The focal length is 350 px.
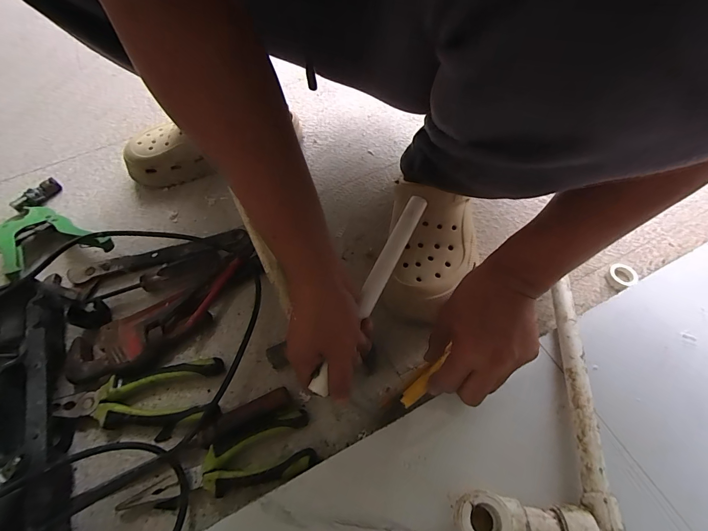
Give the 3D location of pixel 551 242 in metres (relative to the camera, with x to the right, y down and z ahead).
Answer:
(0.172, -0.020, 0.302)

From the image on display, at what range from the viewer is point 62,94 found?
2.300 feet

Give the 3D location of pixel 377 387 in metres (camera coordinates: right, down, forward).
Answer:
(0.027, 0.138, 0.389)

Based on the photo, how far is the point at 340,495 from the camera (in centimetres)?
31.5

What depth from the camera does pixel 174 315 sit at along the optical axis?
417 mm

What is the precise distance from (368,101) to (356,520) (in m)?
0.63

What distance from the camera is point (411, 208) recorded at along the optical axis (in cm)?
39.3

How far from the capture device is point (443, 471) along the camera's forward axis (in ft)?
1.06

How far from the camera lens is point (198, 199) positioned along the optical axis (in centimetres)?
54.6

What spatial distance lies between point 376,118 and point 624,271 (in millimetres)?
448

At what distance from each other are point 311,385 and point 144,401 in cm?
20.6

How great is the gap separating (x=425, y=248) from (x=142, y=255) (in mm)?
389

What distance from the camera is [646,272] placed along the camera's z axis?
444mm

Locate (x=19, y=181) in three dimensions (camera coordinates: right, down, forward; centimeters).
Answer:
(-55.6, -14.0, 57.4)

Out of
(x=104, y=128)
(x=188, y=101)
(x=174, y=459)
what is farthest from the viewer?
(x=104, y=128)

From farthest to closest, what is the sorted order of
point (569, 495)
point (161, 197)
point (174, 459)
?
point (161, 197) → point (174, 459) → point (569, 495)

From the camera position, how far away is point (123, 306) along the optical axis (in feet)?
1.50

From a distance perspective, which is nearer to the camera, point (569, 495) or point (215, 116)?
point (215, 116)

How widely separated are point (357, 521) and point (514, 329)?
21.8 cm

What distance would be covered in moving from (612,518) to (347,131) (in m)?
0.60

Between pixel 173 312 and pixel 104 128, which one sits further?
pixel 104 128

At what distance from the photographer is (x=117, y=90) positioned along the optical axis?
0.70 metres

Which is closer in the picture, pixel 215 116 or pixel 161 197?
pixel 215 116
